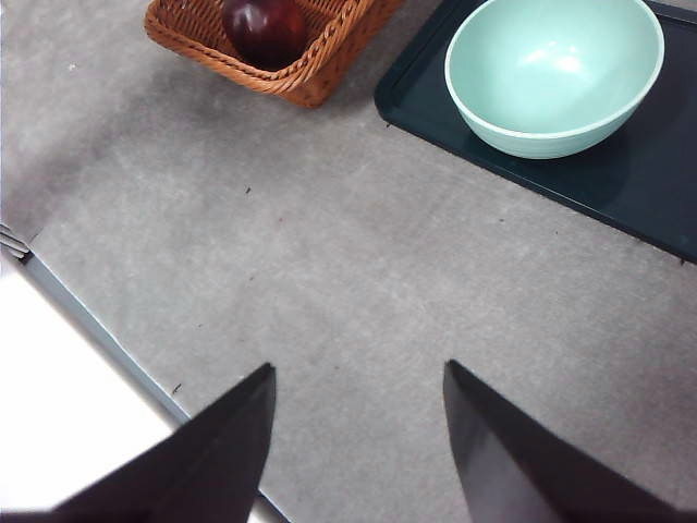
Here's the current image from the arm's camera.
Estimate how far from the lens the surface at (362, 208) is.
35.7 centimeters.
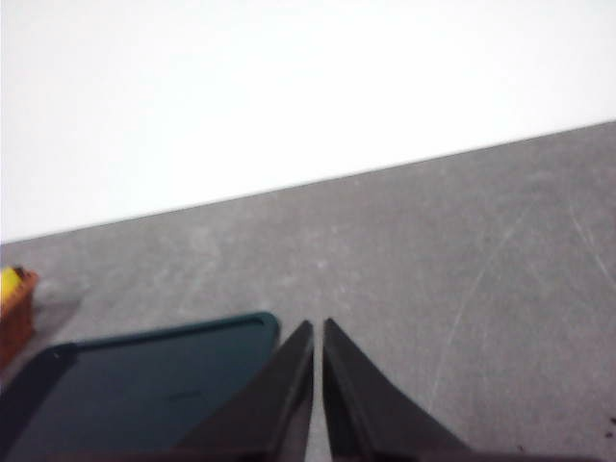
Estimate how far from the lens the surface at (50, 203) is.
76.9 centimeters.
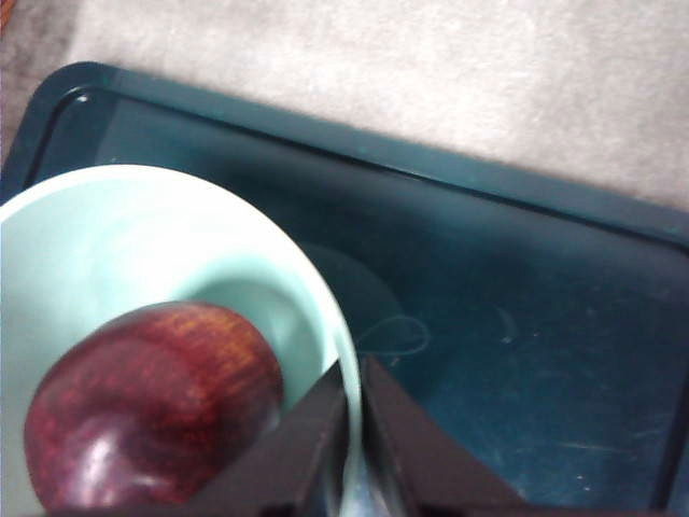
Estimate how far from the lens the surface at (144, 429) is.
10.8 centimeters.
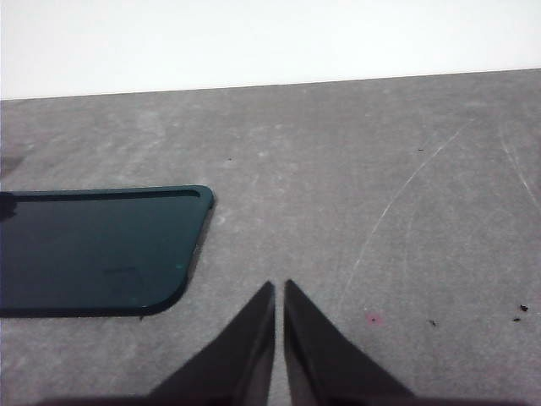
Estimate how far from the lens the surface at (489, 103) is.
54.3 centimeters.
